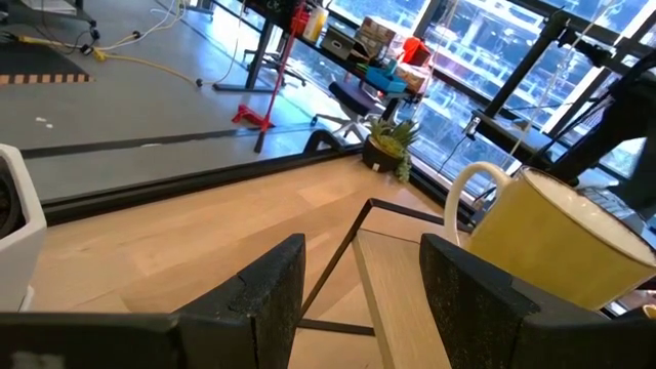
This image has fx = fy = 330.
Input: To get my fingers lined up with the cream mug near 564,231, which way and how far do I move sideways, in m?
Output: Right by 0.119 m
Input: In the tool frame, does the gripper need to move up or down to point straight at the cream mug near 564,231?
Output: Down
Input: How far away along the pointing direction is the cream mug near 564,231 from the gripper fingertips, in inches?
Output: 2.6 in
